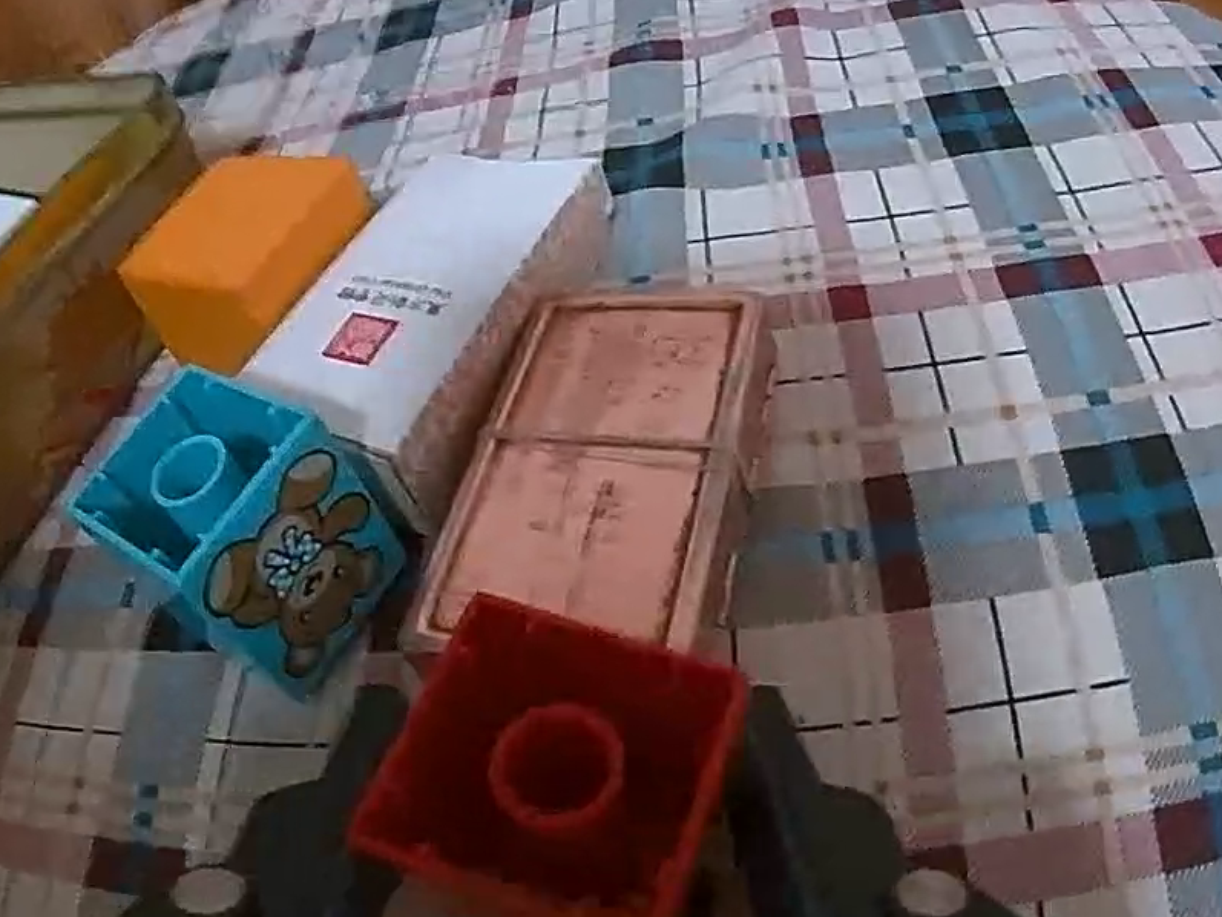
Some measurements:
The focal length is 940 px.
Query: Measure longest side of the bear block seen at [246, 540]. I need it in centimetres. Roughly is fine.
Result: ~5 centimetres.
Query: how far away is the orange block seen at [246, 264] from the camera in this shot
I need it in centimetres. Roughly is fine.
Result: ~17 centimetres.
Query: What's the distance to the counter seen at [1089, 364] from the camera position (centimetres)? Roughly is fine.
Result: ~15 centimetres.
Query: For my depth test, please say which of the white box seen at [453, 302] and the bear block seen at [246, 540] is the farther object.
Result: The white box.
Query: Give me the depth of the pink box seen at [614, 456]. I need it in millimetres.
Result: ~142 millimetres.
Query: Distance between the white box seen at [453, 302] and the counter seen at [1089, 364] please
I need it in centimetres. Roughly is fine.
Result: ~11 centimetres.
